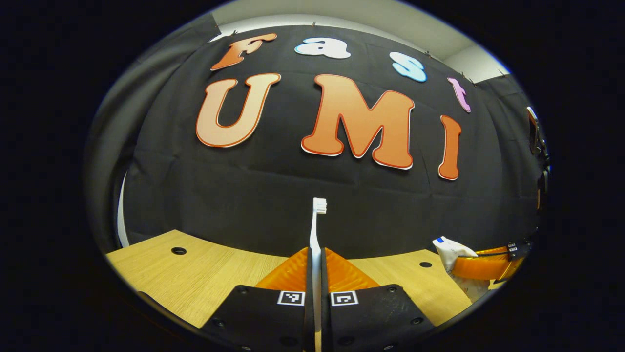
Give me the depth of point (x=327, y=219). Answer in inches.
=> 18.7in
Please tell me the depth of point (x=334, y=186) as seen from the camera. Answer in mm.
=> 466mm
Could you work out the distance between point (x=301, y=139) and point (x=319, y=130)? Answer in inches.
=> 2.4in
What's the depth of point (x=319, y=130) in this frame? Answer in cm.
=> 44.4cm
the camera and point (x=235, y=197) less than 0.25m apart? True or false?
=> false
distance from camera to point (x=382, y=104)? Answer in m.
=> 0.455m
